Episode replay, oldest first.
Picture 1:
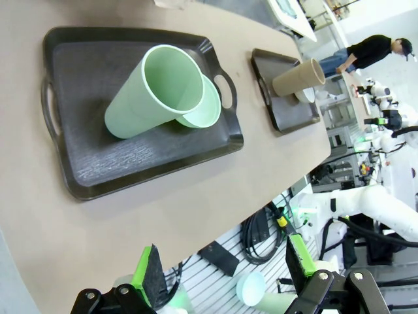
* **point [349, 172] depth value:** 93.5 in
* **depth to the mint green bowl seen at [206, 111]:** 18.0 in
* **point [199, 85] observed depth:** 11.3 in
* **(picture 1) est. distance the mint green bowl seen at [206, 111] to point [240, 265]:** 19.9 in
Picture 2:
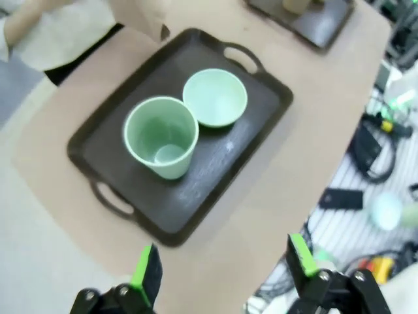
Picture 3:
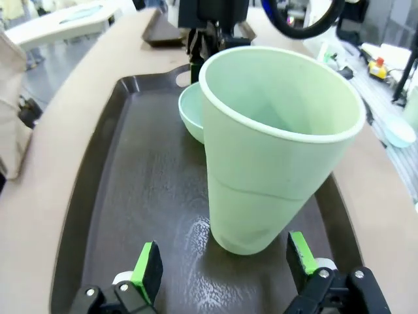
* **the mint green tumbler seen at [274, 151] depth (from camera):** 3.5 in
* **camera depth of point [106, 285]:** 7.3 in
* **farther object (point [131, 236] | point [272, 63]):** point [131, 236]
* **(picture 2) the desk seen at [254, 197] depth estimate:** 16.7 in
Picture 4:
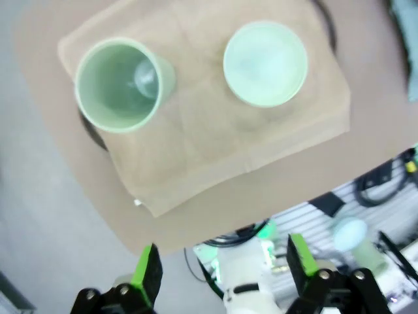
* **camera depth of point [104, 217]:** 17.6 in
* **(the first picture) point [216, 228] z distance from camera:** 18.7 in
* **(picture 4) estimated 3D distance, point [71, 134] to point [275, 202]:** 15.7 in
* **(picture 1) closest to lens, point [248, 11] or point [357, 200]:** point [357, 200]
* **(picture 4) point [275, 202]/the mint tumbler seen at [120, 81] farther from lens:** point [275, 202]
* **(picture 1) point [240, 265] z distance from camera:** 27.7 in
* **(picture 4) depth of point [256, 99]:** 12.1 in
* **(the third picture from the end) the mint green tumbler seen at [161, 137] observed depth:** 15.4 in
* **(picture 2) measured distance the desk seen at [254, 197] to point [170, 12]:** 19.4 in
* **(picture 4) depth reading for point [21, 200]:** 59.7 in
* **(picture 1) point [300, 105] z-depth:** 33.8 in
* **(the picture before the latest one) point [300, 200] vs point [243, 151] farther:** point [300, 200]
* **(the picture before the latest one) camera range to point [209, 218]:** 9.3 in
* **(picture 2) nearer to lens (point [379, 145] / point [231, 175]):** point [231, 175]
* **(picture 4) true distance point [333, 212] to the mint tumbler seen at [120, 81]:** 24.4 in
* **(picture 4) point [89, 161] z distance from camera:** 15.8 in
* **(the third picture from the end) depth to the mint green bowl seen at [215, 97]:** 16.2 in
